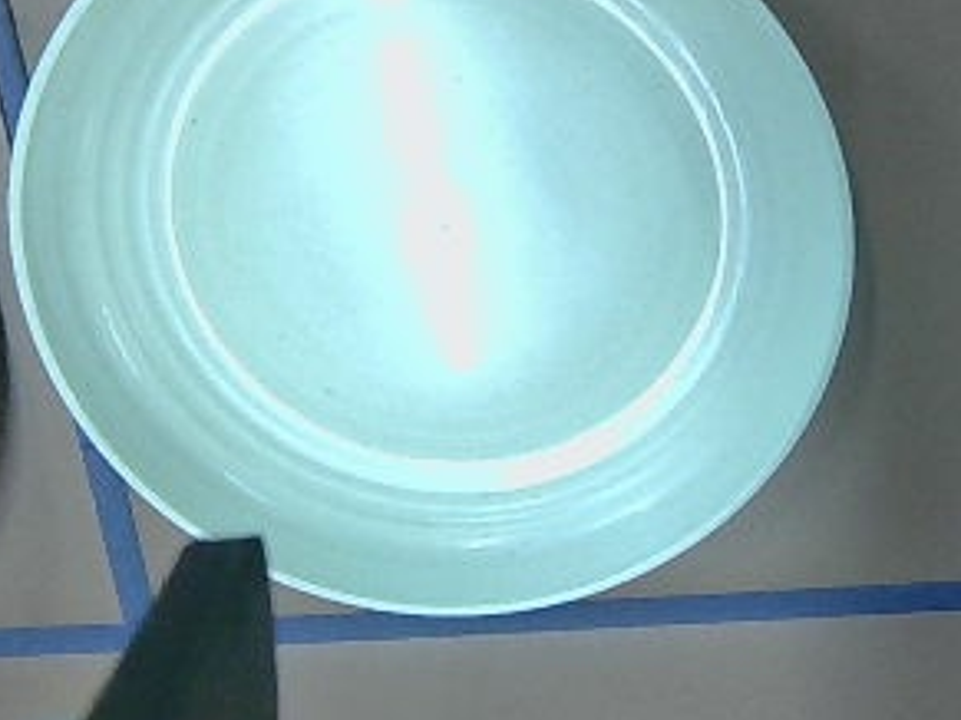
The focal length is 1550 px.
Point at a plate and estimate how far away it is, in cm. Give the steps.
Location: (430, 196)
Edge pixels: (11, 227), (850, 227)
Apparent span = 850 - 11 = 839 px
True span ~ 19.5 cm
Distance from the camera = focal length * true span / apparent span = 1550 * 19.5 / 839 = 36.0 cm
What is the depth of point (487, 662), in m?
0.436
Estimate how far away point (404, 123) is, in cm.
36.8
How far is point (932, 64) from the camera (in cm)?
36.5
